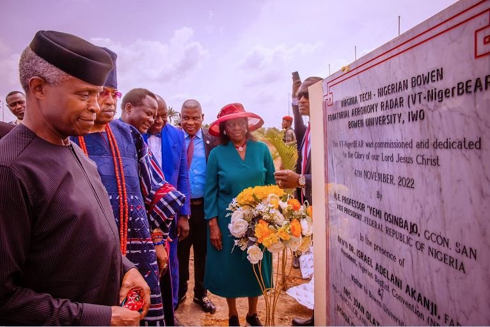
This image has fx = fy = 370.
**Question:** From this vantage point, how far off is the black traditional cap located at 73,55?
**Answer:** about 120.0 cm

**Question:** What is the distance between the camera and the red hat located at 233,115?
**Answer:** about 250.5 cm

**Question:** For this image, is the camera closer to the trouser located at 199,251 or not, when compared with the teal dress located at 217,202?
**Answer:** no

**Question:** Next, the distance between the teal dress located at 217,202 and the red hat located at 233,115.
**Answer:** about 61.3 cm

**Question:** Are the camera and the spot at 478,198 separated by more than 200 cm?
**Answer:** no

